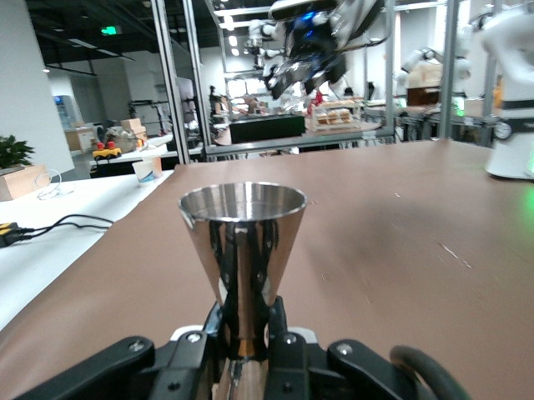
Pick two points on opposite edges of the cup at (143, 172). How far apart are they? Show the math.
Real span ≈ 8.8 cm
Opposite edges: (141, 161), (146, 185)
Apparent span = √((146 − 141)² + (185 − 161)²) = 25 px
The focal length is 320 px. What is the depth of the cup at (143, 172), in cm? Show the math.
Distance = focal length × real span ÷ apparent span = 320 × 8.8 ÷ 25 = 112.6 cm
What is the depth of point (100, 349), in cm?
35.8
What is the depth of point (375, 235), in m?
0.57
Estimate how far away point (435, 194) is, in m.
0.74
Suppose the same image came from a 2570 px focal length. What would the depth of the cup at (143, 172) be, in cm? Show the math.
Distance = focal length × real span ÷ apparent span = 2570 × 8.8 ÷ 25 = 904.6 cm
